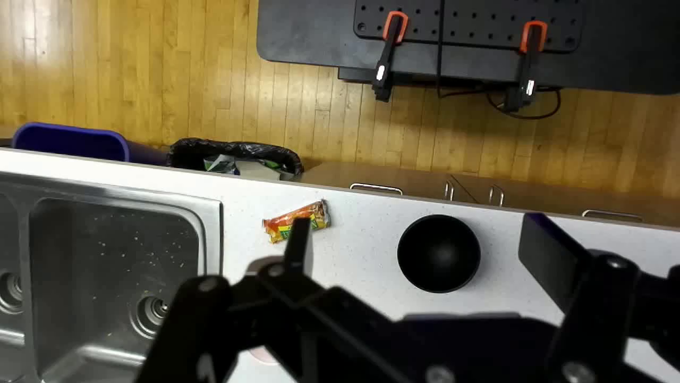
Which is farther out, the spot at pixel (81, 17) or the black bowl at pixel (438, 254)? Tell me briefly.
Probably the spot at pixel (81, 17).
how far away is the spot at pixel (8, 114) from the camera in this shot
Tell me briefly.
1.79 m.
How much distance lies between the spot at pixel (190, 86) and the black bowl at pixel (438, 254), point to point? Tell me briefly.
About 1.39 m, straight-line.
